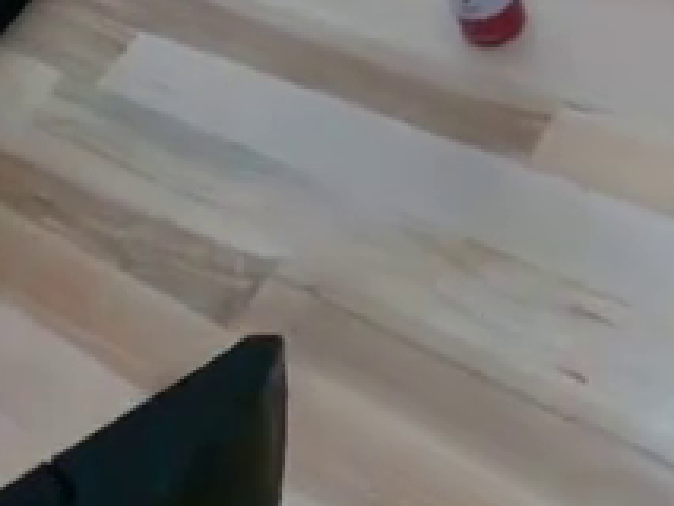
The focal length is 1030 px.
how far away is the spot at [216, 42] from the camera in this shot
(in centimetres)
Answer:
59.4cm from the camera.
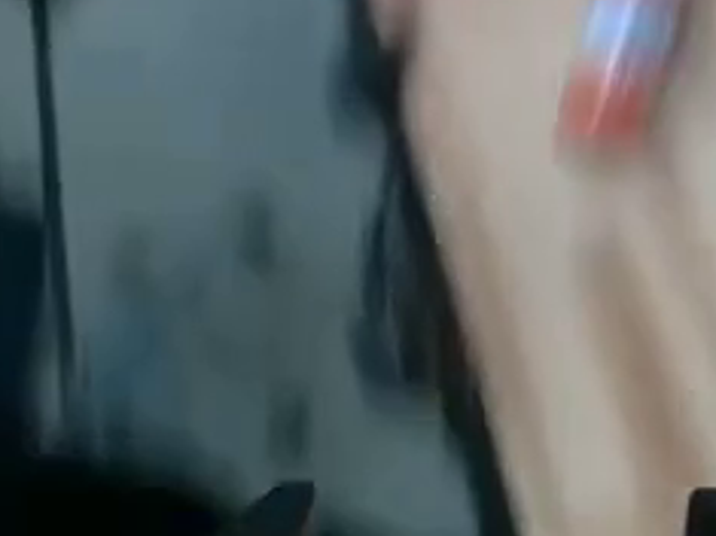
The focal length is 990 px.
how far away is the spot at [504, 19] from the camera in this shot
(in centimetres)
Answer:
47.5cm from the camera.
